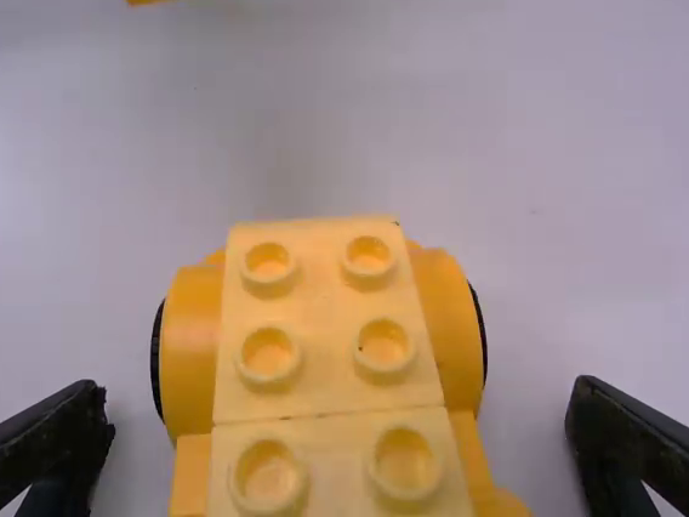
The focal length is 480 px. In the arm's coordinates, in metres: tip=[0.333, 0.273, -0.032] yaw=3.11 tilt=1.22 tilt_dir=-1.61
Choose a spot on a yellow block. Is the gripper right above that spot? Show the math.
Yellow block: at (325, 335)
Spot straight below the gripper: (337, 405)
Error right in the picture: about -0.003 m
Error up in the picture: about -0.003 m
Picture right, in the arm's axes = (cos(yaw), sin(yaw)) = (cos(3.11), sin(3.11)) = (-1.000, 0.032)
Picture up, in the arm's axes = (-sin(yaw), cos(yaw)) = (-0.032, -1.000)
Move = error right * picture right + error up * picture up = -0.003 * (-1.000, 0.032) + (-0.003) * (-0.032, -1.000) = (0.003, 0.003) m
Goal = tip + move = (0.333, 0.273) + (0.003, 0.003) = (0.336, 0.276) m
Length of the move = sqrt(0.003^2 + 0.003^2) = 0.004 m
Lined up (within 0.02 m)? 0.004 < 0.02, so yes
